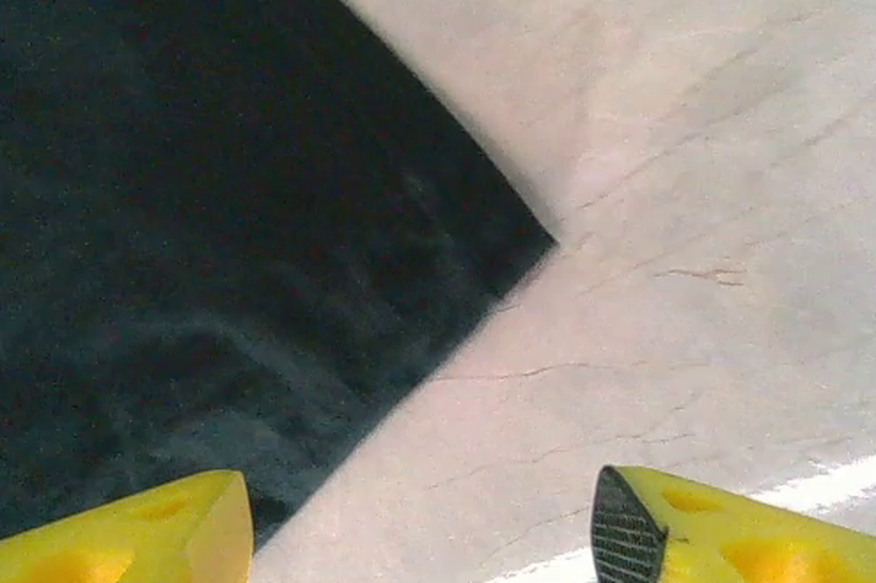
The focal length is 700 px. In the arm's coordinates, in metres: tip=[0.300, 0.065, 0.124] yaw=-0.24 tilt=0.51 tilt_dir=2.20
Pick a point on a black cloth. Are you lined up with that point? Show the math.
Black cloth: at (172, 227)
Where the gripper would land: (580, 316)
Offset right in the picture ≈ -0.132 m
Offset up in the picture ≈ 0.022 m
Picture right, in the arm's axes = (cos(yaw), sin(yaw)) = (cos(-0.24), sin(-0.24)) = (0.971, -0.238)
Picture up, in the arm's axes = (-sin(yaw), cos(yaw)) = (0.238, 0.971)
Move = offset right × picture right + offset up × picture up = -0.132 × (0.971, -0.238) + 0.022 × (0.238, 0.971) = (-0.123, 0.053) m
New position = tip + move = (0.300, 0.065) + (-0.123, 0.053) = (0.177, 0.118) m
Distance to move = √((-0.123)² + 0.053²) = 0.134 m
Lined up (within 0.02 m)? 0.134 ≥ 0.02, so no
